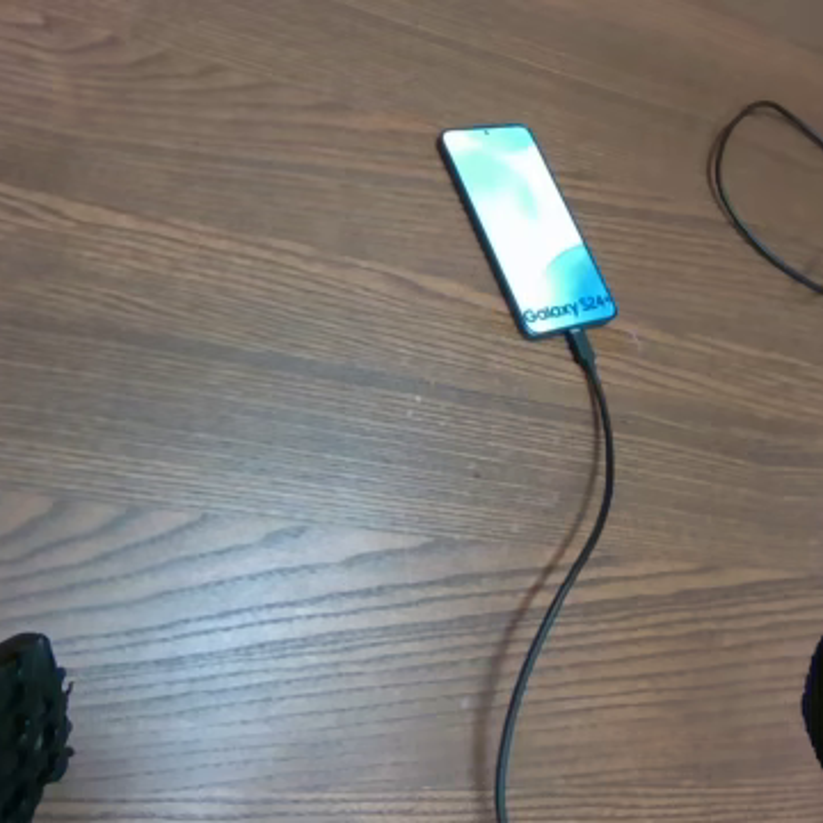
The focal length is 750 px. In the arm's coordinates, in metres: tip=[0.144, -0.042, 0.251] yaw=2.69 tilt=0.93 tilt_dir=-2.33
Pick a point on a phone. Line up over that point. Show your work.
Phone: at (538, 252)
Where the gripper would land: (179, 715)
Offset right in the picture ≈ 0.186 m
Offset up in the picture ≈ 0.284 m
Picture right, in the arm's axes = (cos(yaw), sin(yaw)) = (cos(2.69), sin(2.69)) = (-0.900, 0.436)
Picture up, in the arm's axes = (-sin(yaw), cos(yaw)) = (-0.436, -0.900)
Move = offset right × picture right + offset up × picture up = 0.186 × (-0.900, 0.436) + 0.284 × (-0.436, -0.900) = (-0.291, -0.175) m
Goal = tip + move = (0.144, -0.042) + (-0.291, -0.175) = (-0.147, -0.217) m
Length of the move = √((-0.291)² + (-0.175)²) = 0.340 m
Lined up already (within 0.02 m)? 0.340 ≥ 0.02, so no
